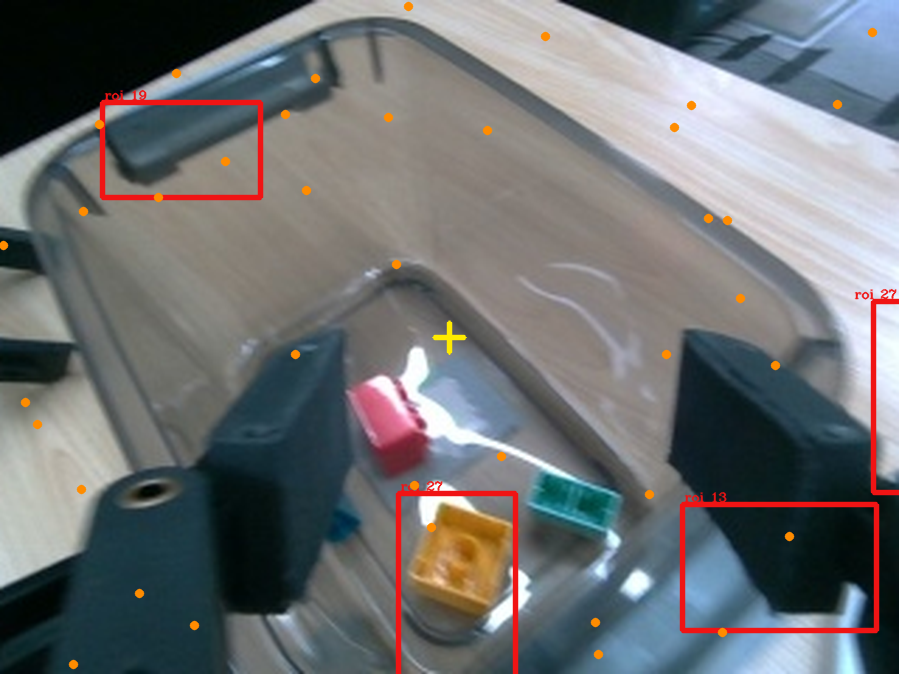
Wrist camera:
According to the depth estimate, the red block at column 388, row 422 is 25 cm from the camera.
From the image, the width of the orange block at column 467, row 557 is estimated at 3 cm.
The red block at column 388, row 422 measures 2 cm across.
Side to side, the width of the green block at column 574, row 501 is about 2 cm.
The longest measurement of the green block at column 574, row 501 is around 3 cm.
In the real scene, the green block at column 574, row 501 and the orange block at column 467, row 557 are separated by 5 cm, point to point.
